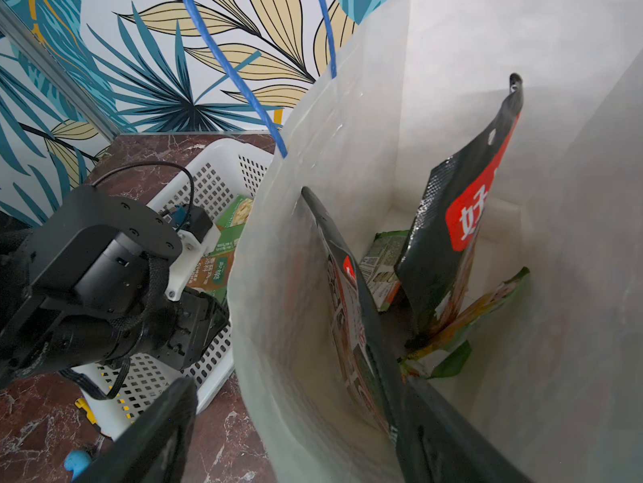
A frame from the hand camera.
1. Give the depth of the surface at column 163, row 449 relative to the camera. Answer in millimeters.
Looks like 75 millimeters.
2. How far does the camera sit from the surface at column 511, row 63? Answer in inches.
Depth: 9.1 inches.
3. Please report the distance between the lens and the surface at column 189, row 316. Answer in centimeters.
25.5 centimeters.
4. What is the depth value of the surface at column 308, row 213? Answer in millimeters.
About 217 millimeters from the camera.
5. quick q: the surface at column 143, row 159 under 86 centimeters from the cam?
Yes.
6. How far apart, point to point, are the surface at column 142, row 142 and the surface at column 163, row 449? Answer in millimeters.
Best guess: 777 millimeters.
